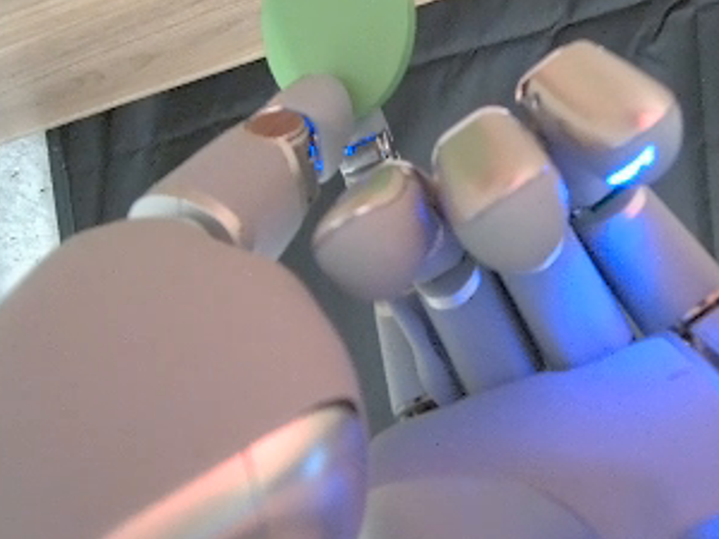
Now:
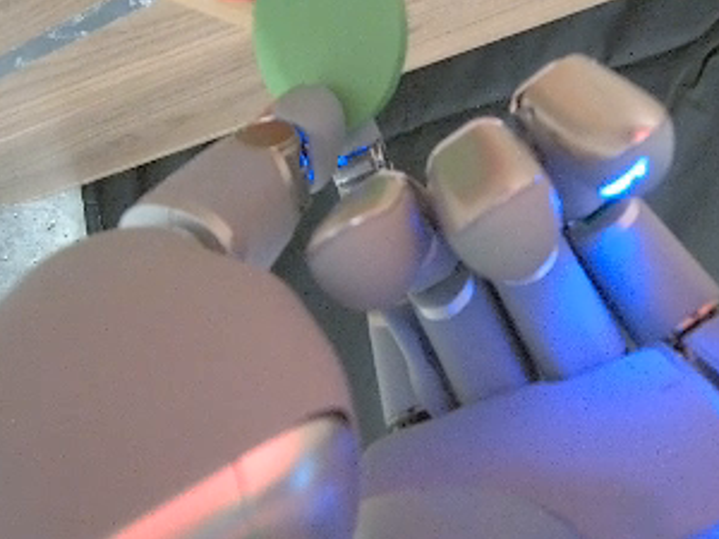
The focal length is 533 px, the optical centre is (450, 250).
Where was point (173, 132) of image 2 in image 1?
[139, 73]
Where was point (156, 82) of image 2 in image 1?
[119, 9]
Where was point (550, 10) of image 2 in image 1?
out of view
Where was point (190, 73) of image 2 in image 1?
[154, 1]
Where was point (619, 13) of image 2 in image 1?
out of view
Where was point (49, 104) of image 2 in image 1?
[8, 26]
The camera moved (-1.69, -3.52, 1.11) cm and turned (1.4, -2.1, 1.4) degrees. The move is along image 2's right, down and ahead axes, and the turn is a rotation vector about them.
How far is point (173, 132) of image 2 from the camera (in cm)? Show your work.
Same point in image 1: (139, 73)
Lens distortion: small, but non-square pixels can throw off triangulation
Estimated depth ≈ 55.5 cm
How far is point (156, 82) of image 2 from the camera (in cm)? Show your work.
Same point in image 1: (119, 9)
Lens distortion: small, but non-square pixels can throw off triangulation
Estimated depth ≈ 41.9 cm
